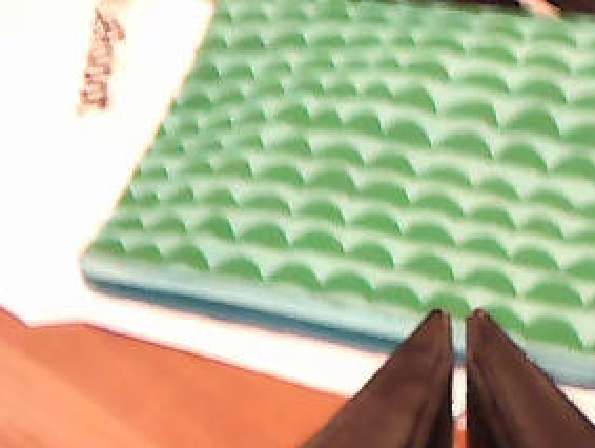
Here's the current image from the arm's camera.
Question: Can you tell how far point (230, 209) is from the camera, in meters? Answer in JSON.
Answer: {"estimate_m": 0.356}

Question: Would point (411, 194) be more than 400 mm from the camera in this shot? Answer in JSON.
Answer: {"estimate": false}

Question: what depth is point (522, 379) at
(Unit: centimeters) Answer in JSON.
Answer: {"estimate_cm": 10.6}

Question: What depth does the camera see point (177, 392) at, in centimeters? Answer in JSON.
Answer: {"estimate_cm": 33.3}

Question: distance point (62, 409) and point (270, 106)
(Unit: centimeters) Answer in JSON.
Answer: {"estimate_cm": 13.0}

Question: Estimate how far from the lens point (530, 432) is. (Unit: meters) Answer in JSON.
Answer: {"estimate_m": 0.094}

